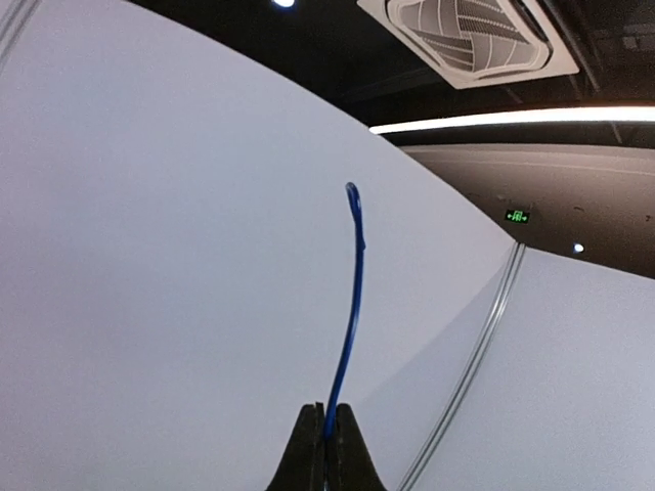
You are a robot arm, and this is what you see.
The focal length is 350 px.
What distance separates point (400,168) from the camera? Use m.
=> approximately 0.643 m
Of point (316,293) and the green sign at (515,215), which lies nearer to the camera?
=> point (316,293)
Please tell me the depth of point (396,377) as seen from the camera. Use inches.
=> approximately 29.5 in
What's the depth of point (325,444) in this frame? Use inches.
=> approximately 3.1 in
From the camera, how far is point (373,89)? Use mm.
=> approximately 3258 mm
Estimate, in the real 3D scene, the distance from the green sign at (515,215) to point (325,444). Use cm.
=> approximately 426.4 cm
